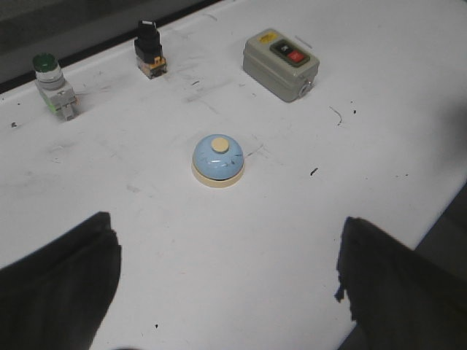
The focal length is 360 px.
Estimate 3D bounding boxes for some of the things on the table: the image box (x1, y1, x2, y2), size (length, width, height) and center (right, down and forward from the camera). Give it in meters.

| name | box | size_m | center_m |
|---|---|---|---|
| blue dome button | [192, 134, 244, 187] | [0.057, 0.045, 0.042] | [-0.017, -0.013, 0.410] |

